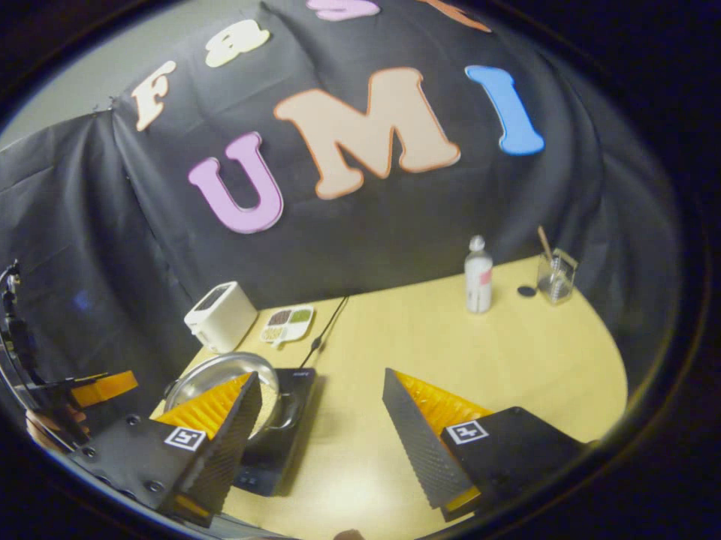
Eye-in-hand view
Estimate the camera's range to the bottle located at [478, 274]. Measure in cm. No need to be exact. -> 46 cm
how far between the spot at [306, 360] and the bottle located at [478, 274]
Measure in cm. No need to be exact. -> 44 cm
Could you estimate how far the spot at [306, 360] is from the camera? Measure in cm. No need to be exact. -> 53 cm
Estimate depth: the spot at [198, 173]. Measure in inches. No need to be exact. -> 22 in
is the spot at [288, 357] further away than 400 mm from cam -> Yes
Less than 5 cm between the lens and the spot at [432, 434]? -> No
